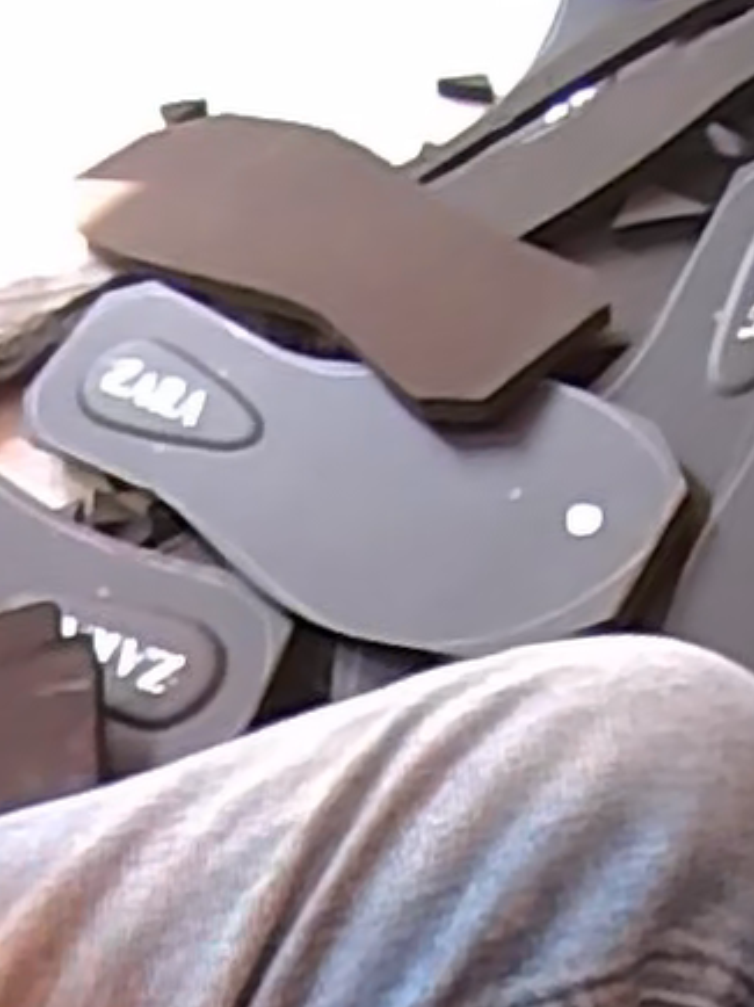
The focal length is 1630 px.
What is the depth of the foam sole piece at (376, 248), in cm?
61.6
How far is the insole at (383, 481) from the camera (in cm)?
54.6
